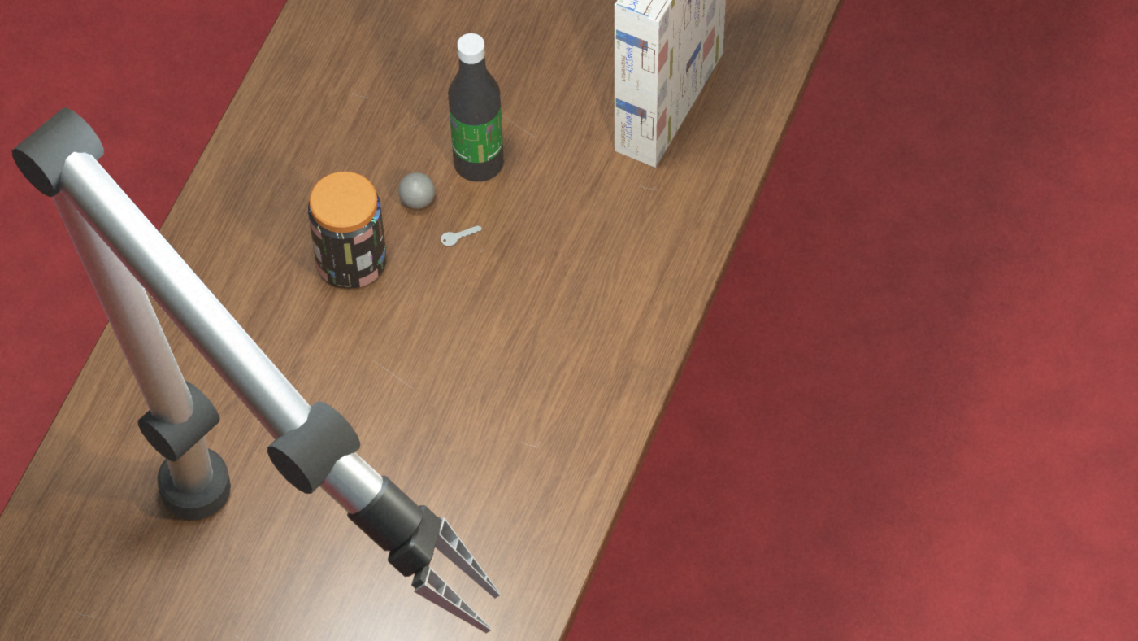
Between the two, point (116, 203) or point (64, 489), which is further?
point (64, 489)

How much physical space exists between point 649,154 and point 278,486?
60.0 cm

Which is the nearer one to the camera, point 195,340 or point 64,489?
point 195,340

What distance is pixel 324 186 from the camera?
11.201 ft

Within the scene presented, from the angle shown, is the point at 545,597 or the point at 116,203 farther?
the point at 545,597

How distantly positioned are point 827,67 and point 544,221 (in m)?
1.216

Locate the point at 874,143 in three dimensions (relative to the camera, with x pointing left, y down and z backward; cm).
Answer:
(-46.2, -26.8, -457.3)

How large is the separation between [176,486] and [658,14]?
743mm

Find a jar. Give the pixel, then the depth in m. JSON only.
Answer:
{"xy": [347, 229], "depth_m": 3.393}

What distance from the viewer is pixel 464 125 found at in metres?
3.479

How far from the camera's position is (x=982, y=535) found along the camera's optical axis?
4.223 meters

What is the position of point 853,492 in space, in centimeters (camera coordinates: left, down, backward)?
(-40.1, 24.2, -426.1)

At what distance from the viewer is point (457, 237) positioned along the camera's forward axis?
11.583ft

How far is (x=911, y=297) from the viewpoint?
442.9 cm

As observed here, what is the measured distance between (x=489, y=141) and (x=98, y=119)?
127.2cm

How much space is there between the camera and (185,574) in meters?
3.307

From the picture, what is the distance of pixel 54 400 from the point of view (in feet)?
14.289

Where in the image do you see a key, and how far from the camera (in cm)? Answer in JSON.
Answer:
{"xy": [456, 237], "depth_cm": 353.0}

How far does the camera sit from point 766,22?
3.691m
